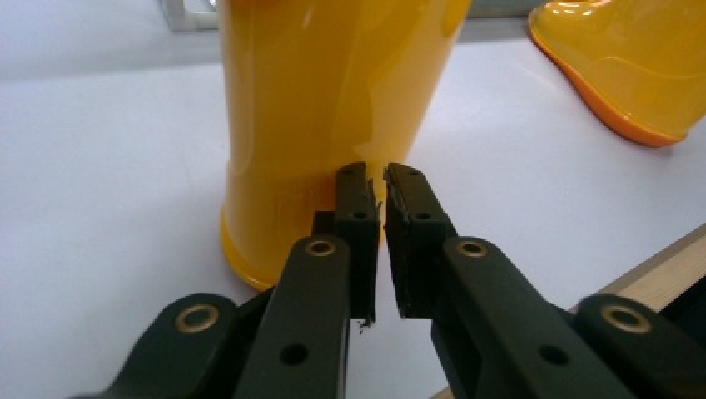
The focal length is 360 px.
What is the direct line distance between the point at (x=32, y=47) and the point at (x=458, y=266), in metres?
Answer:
0.270
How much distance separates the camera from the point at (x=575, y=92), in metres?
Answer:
0.317
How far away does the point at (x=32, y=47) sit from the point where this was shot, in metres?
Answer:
0.210
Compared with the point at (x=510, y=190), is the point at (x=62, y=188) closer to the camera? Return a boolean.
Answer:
true
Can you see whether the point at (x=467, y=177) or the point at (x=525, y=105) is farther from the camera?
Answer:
point at (x=525, y=105)
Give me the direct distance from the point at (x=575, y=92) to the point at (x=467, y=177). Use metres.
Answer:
0.182
